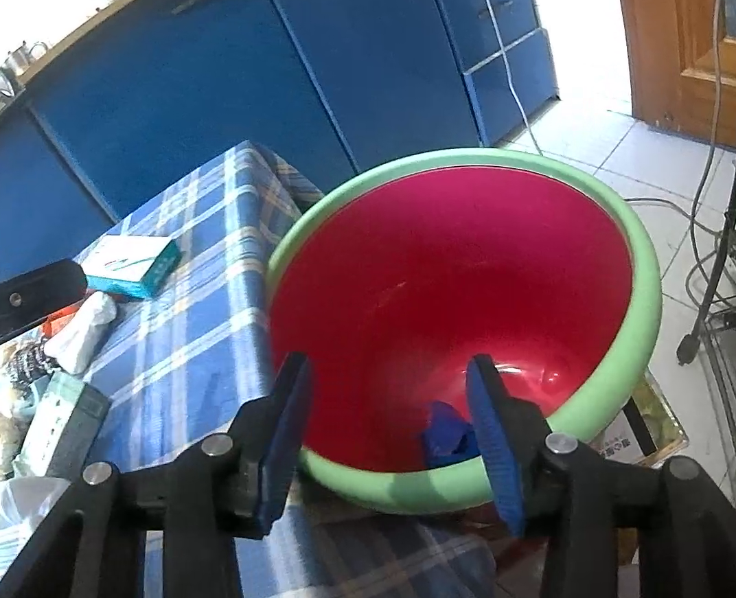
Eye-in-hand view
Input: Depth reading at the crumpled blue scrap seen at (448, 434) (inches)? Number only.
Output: 14.2
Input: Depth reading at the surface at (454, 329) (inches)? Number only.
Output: 16.3
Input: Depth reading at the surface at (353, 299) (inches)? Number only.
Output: 13.7
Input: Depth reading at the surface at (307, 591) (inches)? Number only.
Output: 4.9
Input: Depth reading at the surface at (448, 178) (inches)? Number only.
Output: 11.9
